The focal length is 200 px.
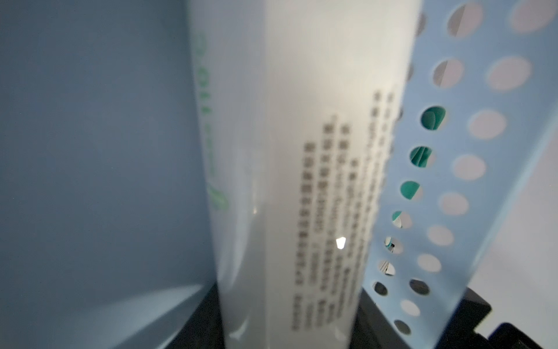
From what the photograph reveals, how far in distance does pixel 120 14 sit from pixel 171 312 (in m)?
0.096

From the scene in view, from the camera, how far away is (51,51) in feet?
0.132

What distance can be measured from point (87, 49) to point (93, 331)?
0.078 meters

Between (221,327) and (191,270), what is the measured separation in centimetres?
2.4

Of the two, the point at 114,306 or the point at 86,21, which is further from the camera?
the point at 114,306

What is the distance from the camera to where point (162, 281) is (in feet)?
0.244

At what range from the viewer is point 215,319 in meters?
0.070

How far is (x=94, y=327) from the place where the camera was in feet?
0.206

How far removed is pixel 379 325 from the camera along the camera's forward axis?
0.213ft

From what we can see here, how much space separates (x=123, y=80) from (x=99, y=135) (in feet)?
0.047

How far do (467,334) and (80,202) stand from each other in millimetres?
206

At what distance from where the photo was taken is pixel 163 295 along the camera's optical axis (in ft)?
0.251

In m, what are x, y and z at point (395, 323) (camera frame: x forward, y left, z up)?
(0.107, -0.063, -0.078)

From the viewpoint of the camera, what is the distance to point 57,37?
0.132 ft

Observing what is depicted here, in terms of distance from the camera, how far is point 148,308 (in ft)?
0.242

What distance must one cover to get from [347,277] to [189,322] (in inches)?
2.14

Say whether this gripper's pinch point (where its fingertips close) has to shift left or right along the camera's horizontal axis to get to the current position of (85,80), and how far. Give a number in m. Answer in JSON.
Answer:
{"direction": "left", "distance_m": 0.044}

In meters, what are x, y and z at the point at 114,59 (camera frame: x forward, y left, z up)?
(0.046, 0.039, 0.025)

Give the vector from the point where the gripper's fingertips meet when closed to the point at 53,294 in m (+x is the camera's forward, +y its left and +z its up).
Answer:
(-0.042, 0.062, 0.019)

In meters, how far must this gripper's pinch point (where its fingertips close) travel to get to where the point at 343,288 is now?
0.045

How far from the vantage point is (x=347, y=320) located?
0.216 feet

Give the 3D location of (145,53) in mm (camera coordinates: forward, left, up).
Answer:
(50, 34, 28)

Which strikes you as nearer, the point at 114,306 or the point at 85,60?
the point at 85,60
